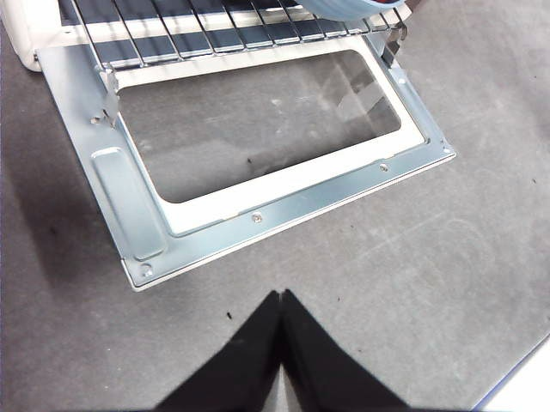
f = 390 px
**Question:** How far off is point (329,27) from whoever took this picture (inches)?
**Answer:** About 13.2 inches.

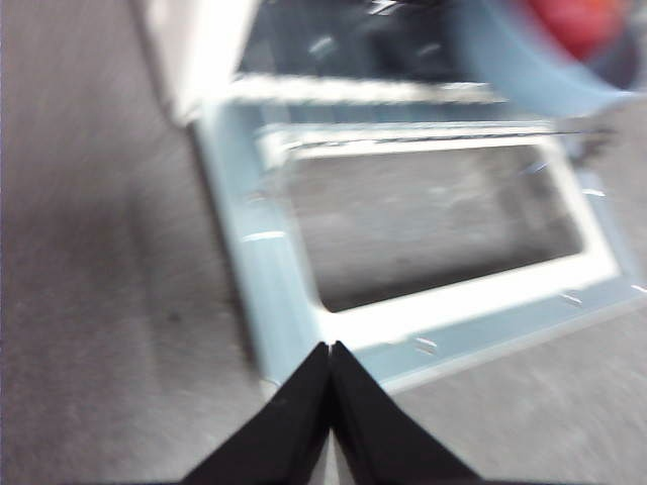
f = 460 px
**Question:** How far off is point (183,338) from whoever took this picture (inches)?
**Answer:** About 9.2 inches.

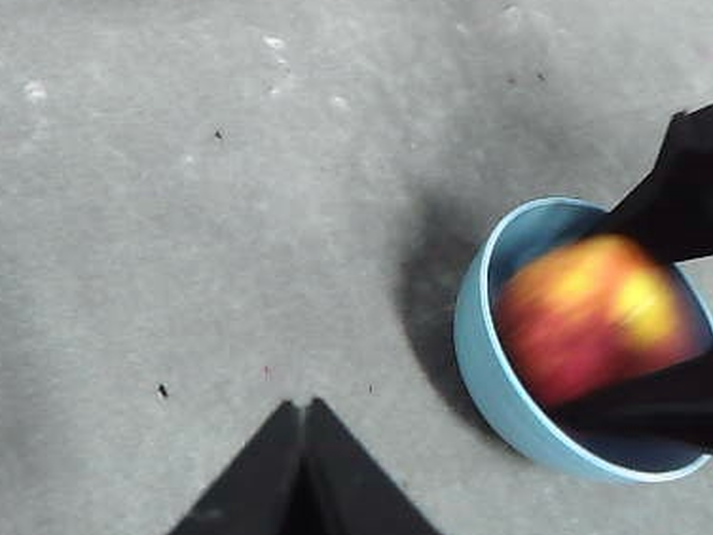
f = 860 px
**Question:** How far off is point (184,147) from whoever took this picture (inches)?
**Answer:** About 14.7 inches.

